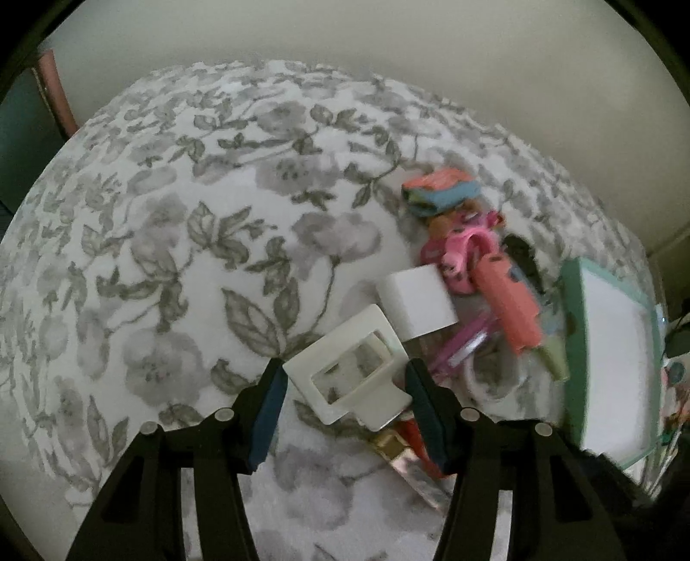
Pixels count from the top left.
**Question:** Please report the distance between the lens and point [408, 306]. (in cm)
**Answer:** 15.9 cm.

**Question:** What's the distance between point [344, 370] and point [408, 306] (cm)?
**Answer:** 5.8 cm.

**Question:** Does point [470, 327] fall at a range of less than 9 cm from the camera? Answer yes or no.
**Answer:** No.

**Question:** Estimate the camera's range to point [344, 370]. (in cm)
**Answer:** 16.6 cm.

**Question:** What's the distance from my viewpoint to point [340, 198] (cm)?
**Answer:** 21.4 cm.

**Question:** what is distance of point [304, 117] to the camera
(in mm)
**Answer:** 256 mm.

